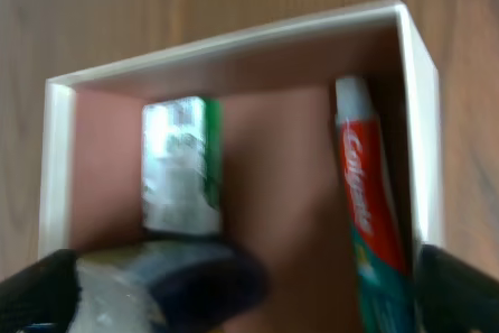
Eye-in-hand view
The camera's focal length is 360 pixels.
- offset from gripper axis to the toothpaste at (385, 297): right by 6.7 centimeters, then down by 6.6 centimeters
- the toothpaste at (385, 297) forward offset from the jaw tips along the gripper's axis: 4.5 centimeters
